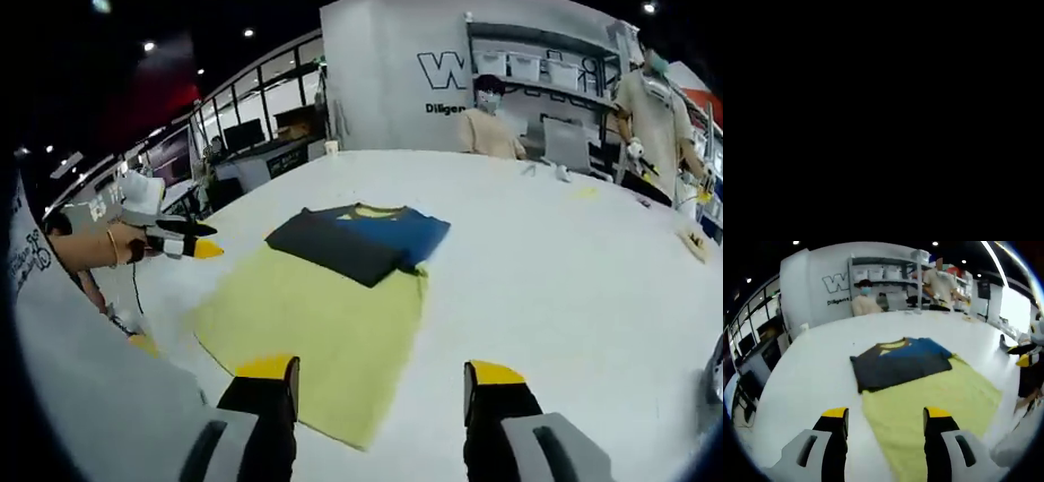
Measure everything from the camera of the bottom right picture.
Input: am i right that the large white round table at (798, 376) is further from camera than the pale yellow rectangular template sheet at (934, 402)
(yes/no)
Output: Yes
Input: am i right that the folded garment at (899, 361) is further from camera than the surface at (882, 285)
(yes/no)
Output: No
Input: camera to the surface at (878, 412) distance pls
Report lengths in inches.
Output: Maybe 7.8 in.
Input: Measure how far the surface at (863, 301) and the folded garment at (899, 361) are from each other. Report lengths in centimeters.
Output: Straight line: 140.2 cm.
